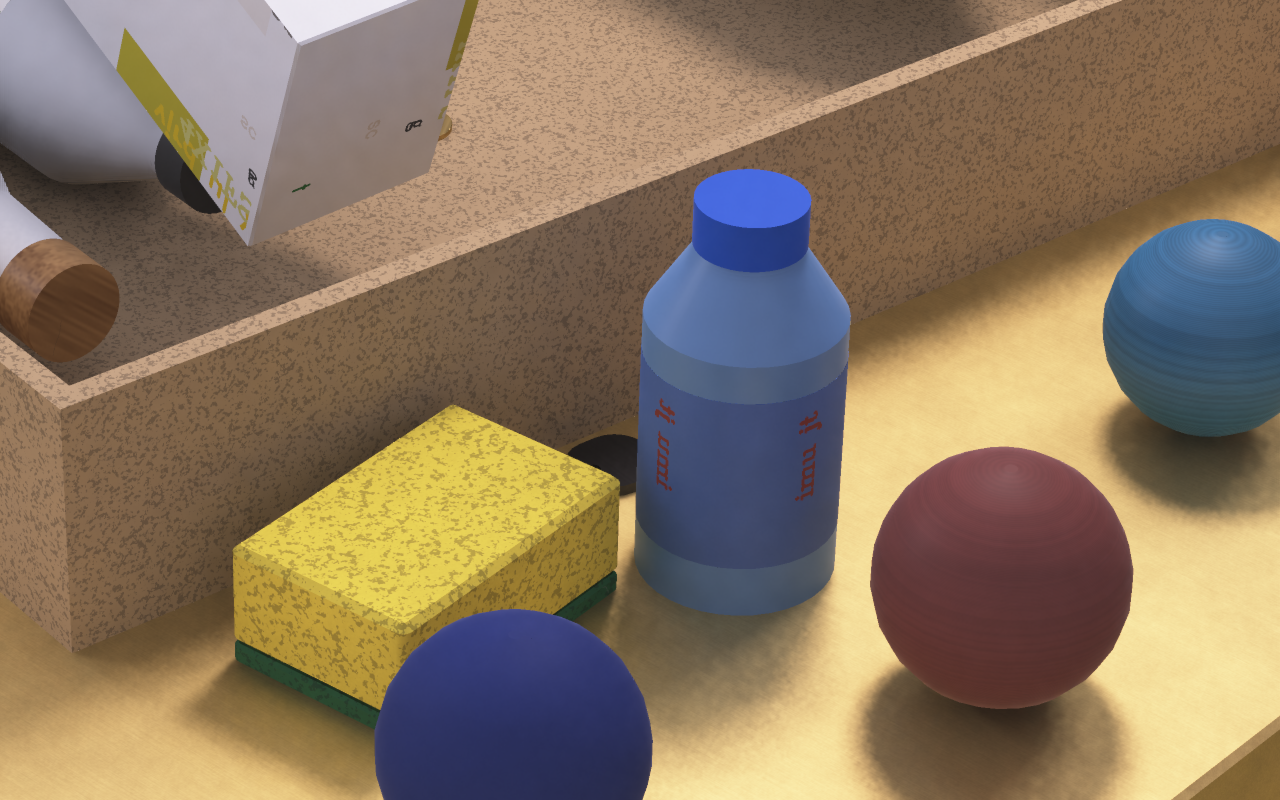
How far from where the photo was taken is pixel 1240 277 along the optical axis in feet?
3.976

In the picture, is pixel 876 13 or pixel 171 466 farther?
pixel 876 13

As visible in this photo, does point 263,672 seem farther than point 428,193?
No

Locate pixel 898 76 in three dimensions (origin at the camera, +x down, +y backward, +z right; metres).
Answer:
(-0.092, -1.264, 0.074)

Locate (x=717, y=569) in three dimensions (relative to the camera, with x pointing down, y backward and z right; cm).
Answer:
(4.4, -116.1, 2.0)

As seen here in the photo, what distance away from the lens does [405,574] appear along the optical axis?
1116 mm

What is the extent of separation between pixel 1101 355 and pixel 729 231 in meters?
0.199

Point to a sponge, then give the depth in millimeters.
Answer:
(420, 556), 1123 millimeters

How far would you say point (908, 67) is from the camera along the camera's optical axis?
1.269 metres

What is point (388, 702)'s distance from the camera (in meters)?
1.052

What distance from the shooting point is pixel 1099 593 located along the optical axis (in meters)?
1.103

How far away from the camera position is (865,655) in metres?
1.155

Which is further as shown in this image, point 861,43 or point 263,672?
point 861,43

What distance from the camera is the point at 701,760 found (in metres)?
1.115

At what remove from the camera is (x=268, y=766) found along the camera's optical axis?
43.60 inches

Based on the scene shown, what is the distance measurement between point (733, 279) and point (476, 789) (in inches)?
6.57

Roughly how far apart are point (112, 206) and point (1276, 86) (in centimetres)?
36.1
